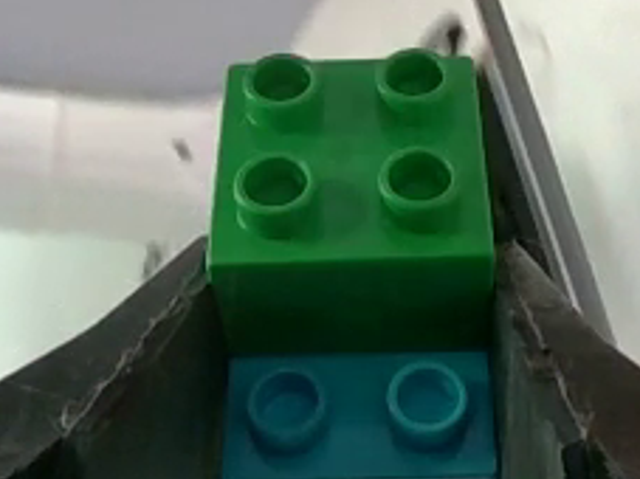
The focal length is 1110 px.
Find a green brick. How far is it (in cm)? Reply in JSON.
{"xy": [353, 212], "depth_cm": 12.8}
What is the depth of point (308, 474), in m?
0.126
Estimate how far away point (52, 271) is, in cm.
187.4
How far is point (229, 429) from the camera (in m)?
0.129
